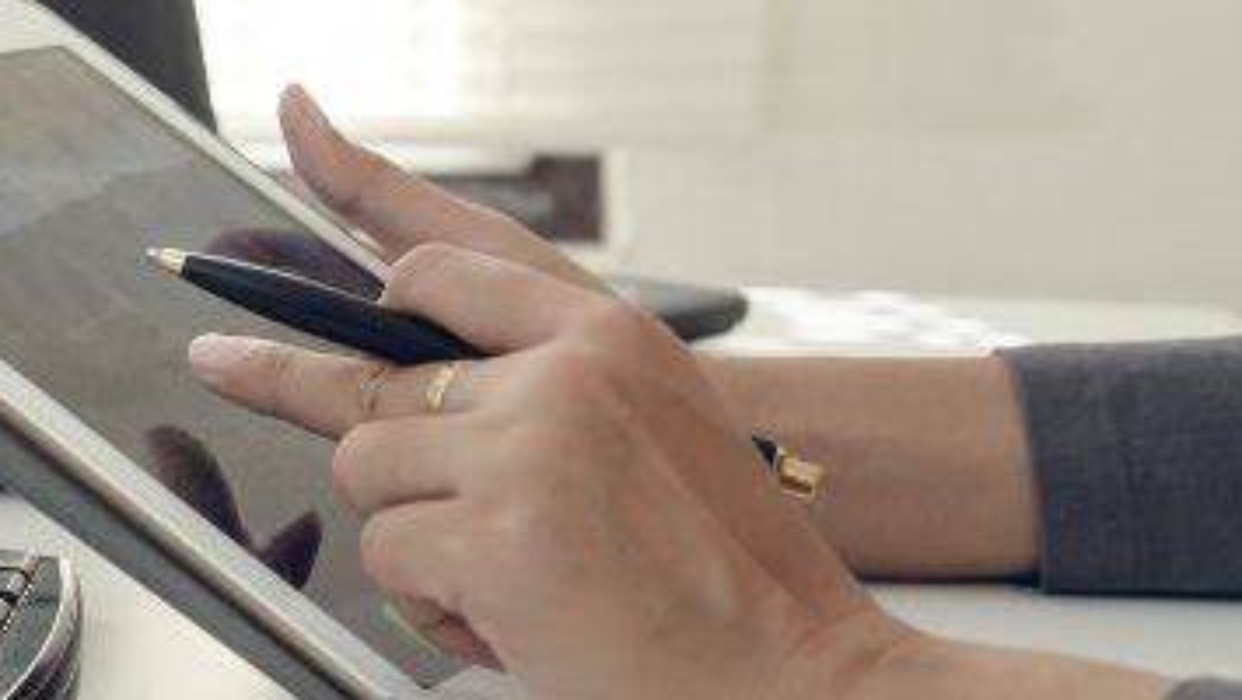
Question: How long do you think the black pen at (x=383, y=334) is? Measure in cm. Roughly is fine. Format: JSON
Answer: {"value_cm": 14}

Question: Depth estimate for the black pen at (x=383, y=334), please. Measure in cm. Roughly is fine. Format: JSON
Answer: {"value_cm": 78}

